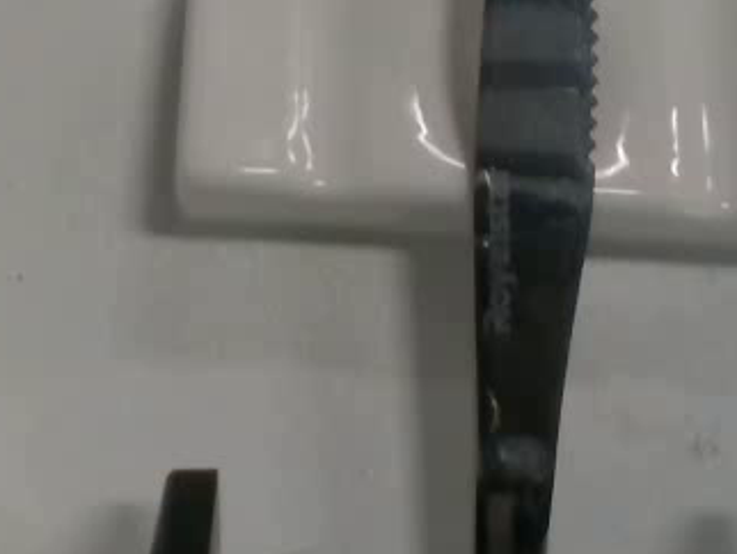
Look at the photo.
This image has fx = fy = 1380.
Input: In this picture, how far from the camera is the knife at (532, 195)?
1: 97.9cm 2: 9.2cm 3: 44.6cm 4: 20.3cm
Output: 4
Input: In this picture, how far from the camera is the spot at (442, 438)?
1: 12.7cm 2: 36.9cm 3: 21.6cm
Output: 3
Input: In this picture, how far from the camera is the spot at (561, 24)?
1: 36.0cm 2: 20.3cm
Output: 2
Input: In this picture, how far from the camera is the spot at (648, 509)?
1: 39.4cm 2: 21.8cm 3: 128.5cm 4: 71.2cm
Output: 2
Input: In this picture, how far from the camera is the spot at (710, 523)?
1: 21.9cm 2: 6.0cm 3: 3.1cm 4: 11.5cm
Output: 1
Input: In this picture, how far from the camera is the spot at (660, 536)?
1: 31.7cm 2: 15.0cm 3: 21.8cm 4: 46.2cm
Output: 3
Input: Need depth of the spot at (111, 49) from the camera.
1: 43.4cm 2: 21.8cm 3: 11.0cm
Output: 2
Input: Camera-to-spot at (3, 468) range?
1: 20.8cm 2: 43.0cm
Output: 1
